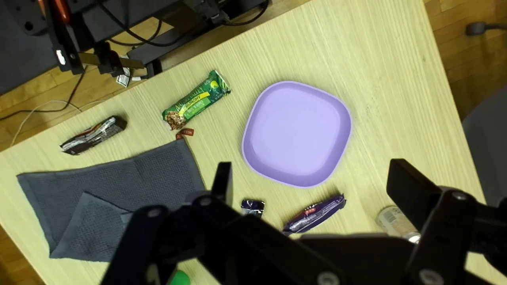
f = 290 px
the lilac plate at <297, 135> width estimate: 0.187 meters.
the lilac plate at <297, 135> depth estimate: 0.547 meters.
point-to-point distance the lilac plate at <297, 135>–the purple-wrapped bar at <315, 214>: 0.158 meters.
